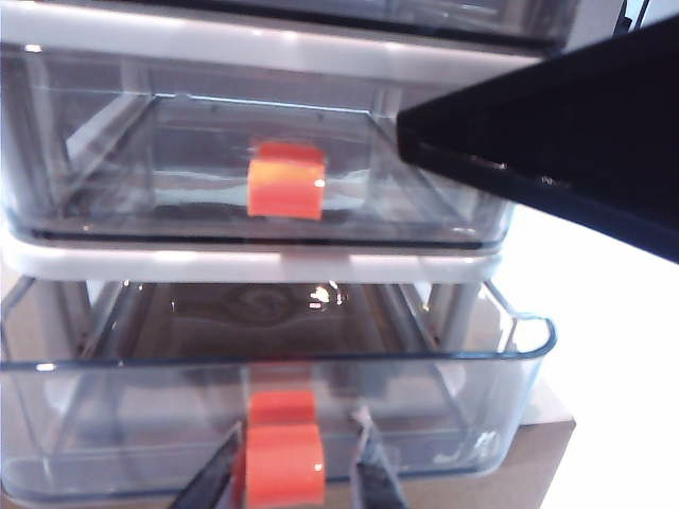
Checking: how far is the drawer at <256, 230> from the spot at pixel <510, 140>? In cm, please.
The distance from the drawer at <256, 230> to the spot at pixel <510, 140> is 5.8 cm.
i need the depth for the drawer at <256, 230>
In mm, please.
The z-distance from the camera to the drawer at <256, 230> is 110 mm.
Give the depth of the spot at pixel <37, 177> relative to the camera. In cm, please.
In camera coordinates, the spot at pixel <37, 177> has a depth of 10.1 cm.
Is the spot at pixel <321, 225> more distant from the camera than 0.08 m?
yes
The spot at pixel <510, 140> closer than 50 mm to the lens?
no
